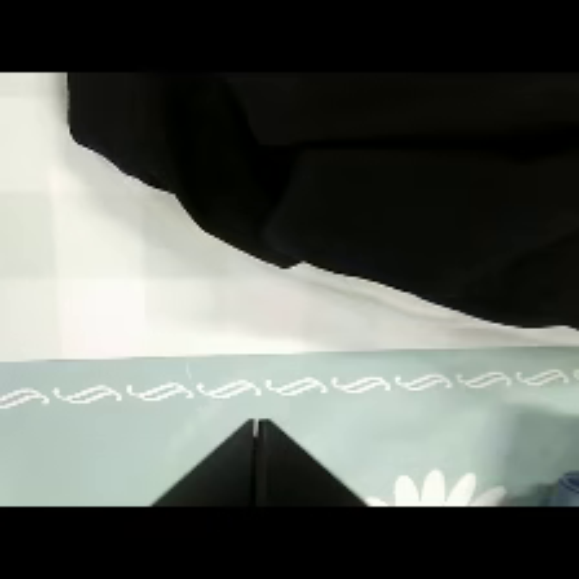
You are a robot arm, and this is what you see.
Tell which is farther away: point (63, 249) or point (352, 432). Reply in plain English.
Of point (63, 249) and point (352, 432), the one farther from the camera is point (352, 432).
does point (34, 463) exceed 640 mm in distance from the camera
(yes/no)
no
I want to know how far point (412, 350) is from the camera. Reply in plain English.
Measured from the camera, point (412, 350) is 328 mm away.
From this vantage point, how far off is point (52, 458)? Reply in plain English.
The distance between the lens and point (52, 458) is 311 mm.
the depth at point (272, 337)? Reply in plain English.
Measured from the camera, point (272, 337) is 312 mm away.
